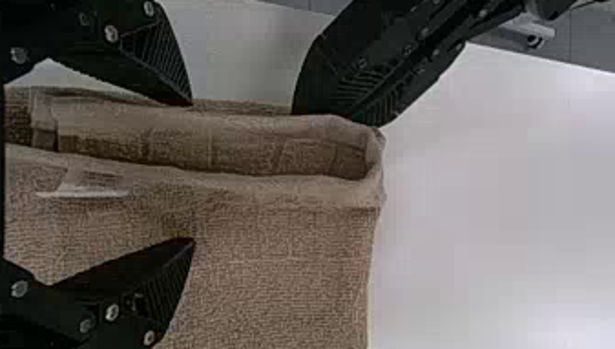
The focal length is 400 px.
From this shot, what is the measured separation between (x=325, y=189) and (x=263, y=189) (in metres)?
0.032

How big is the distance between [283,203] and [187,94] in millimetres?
73

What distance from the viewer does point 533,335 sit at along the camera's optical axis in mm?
341

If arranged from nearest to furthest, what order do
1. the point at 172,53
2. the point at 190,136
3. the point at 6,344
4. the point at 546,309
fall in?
1. the point at 6,344
2. the point at 172,53
3. the point at 190,136
4. the point at 546,309

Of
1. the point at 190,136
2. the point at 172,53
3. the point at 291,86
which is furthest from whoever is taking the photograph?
the point at 291,86

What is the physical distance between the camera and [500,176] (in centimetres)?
32.2

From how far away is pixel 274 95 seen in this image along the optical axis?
24.6cm

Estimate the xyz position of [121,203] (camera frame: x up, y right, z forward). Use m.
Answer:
(-0.014, -0.088, 0.194)

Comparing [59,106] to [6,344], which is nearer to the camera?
[6,344]

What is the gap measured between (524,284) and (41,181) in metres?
0.356

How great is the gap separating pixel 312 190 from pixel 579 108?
12.48 inches

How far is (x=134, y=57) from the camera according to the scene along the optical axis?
0.150 meters

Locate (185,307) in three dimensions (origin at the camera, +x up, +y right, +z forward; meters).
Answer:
(-0.068, -0.062, 0.207)

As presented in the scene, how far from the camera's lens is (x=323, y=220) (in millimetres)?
223

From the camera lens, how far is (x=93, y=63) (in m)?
0.146

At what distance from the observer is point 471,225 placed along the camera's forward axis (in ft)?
1.014

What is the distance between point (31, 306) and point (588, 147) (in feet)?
1.460

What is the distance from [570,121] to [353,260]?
28.2cm

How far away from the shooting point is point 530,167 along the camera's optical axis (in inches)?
13.28

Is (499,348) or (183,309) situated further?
(499,348)

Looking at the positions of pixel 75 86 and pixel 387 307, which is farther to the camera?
pixel 387 307

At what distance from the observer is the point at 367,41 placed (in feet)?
0.572

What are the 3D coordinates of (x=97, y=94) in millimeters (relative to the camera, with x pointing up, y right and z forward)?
(39, -101, 197)
